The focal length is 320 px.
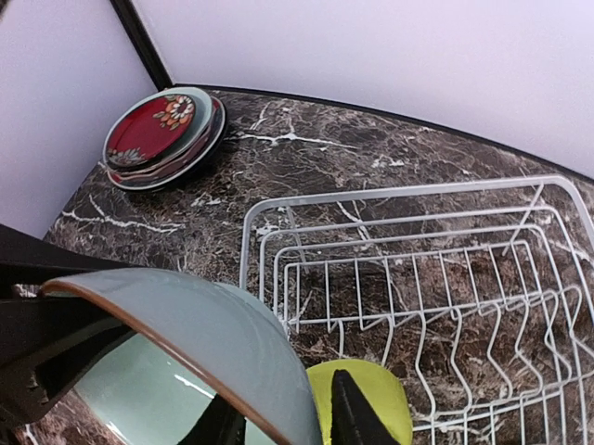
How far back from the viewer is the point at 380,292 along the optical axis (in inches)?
12.51

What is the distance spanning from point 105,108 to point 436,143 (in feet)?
2.044

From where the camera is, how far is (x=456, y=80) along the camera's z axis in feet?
1.217

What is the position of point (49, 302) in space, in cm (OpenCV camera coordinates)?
(-7.1, 2.4, 7.5)

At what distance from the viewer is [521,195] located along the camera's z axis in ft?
1.115

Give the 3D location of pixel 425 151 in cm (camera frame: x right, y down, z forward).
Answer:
(18.9, -9.9, 40.3)

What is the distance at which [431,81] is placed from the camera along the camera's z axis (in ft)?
1.293

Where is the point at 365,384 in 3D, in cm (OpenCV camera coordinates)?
(5.1, 10.6, 18.7)

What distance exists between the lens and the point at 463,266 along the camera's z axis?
1.025 ft

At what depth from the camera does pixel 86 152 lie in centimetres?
55.2

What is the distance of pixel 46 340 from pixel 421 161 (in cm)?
42.5

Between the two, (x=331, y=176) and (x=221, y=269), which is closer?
(x=221, y=269)

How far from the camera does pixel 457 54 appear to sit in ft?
1.112

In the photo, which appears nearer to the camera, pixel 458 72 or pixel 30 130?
pixel 458 72

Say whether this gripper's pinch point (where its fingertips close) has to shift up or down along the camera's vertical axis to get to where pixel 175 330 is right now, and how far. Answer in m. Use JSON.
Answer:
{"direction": "up", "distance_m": 0.029}

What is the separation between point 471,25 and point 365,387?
1.338ft

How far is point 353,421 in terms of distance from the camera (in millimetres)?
64

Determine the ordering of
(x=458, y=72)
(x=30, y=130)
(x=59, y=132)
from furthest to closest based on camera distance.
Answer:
1. (x=59, y=132)
2. (x=30, y=130)
3. (x=458, y=72)

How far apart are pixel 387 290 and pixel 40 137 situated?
2.028 ft

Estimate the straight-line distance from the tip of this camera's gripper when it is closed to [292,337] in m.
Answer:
0.226

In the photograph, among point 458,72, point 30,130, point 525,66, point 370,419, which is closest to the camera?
point 370,419

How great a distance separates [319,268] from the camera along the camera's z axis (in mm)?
345

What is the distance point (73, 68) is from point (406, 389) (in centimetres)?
72.0

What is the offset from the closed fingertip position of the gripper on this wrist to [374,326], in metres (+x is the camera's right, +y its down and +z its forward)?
(0.086, 0.052, 0.207)

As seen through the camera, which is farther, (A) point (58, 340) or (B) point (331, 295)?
(B) point (331, 295)

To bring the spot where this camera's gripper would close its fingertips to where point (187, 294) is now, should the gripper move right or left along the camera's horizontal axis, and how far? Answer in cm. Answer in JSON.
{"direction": "left", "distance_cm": 2.7}

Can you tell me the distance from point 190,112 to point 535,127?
1.690 feet
